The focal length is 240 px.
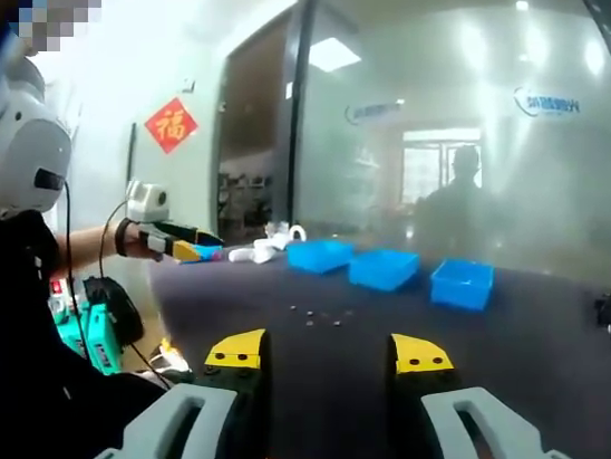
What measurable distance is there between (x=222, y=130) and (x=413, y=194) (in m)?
1.621

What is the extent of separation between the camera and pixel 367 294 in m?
0.437

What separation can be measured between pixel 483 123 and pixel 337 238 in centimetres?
69.8

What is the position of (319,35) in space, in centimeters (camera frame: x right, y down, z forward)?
(3.6, -98.9, 90.9)

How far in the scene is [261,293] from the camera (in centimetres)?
44.0

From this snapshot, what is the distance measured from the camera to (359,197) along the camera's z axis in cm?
86.4

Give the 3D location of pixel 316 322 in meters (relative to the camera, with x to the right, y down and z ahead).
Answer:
(0.013, 0.138, 0.335)

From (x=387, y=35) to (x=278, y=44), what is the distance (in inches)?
34.39

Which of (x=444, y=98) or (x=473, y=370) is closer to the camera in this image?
(x=473, y=370)

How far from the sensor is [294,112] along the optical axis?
102.9 cm

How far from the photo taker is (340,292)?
17.83 inches

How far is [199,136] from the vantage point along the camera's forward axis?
1.636 m

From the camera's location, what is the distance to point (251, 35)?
1.347 m

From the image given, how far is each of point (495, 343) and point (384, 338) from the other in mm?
162

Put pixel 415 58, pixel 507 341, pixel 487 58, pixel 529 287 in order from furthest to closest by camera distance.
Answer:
pixel 415 58 > pixel 487 58 > pixel 529 287 > pixel 507 341

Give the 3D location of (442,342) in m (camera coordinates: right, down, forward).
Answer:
(0.175, 0.152, 0.248)

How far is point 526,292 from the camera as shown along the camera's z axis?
13.26 inches

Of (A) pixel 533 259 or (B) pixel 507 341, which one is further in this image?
(A) pixel 533 259

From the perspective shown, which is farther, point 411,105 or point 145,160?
point 145,160

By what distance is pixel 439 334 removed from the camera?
26.9 cm

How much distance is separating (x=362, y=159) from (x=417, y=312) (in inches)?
24.94

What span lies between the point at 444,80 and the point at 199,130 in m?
1.701

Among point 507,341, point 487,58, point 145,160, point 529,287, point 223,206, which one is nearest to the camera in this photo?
point 507,341
